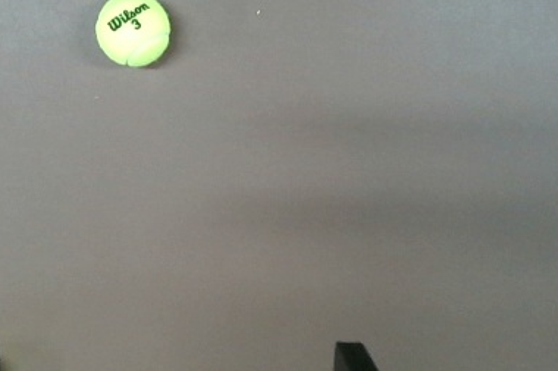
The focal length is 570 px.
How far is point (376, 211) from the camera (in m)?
0.61
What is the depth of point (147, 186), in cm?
60.3
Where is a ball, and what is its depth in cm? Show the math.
Position in the image: (134, 30)
Edges: (94, 29), (171, 29)
Size in the image = 171 - 94 = 77 px
Actual size ≈ 7.0 cm
Distance = focal length × actual size / size in the image = 570 × 7.0 / 77 = 51.8 cm
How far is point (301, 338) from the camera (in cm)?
63.5
